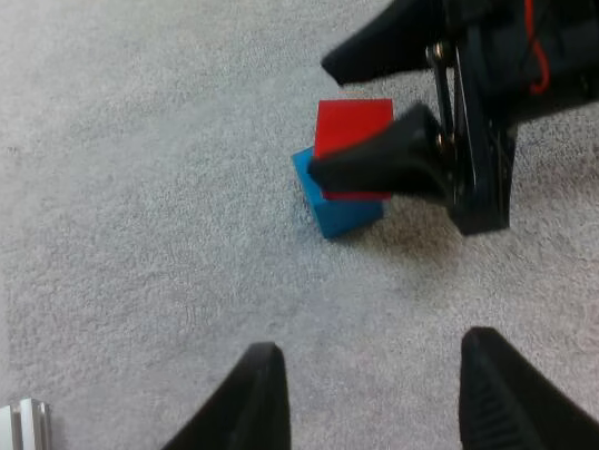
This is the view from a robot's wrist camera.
<question>Is the spot at pixel x=87, y=416 less than 7.3 in from the camera?
[A] No
[B] Yes</question>
<answer>[A]</answer>
<question>I'd like to know the distance between the spot at pixel x=193, y=385 and the spot at pixel x=550, y=15.
[A] 5.7 in
[B] 9.8 in
[C] 28.9 in
[D] 16.8 in</question>
<answer>[B]</answer>
<question>how much deeper in the frame is the spot at pixel x=314, y=297 than the spot at pixel x=550, y=15
[A] 4.5 in
[B] 16.8 in
[C] 8.7 in</question>
<answer>[A]</answer>
<question>Looking at this photo, what's the depth of the spot at pixel x=177, y=243?
[A] 16.2 in
[B] 64.8 in
[C] 32.4 in
[D] 129.5 in</question>
<answer>[A]</answer>
<question>Measure how far the spot at pixel x=294, y=296 and the spot at pixel x=87, y=416 are from each other.
[A] 3.4 in
[B] 5.0 in
[C] 7.3 in
[D] 2.3 in</question>
<answer>[B]</answer>
<question>Tell me how far into the scene the spot at pixel x=294, y=296 sits, measured from the camera.
[A] 14.8 in
[B] 22.0 in
[C] 9.9 in</question>
<answer>[A]</answer>
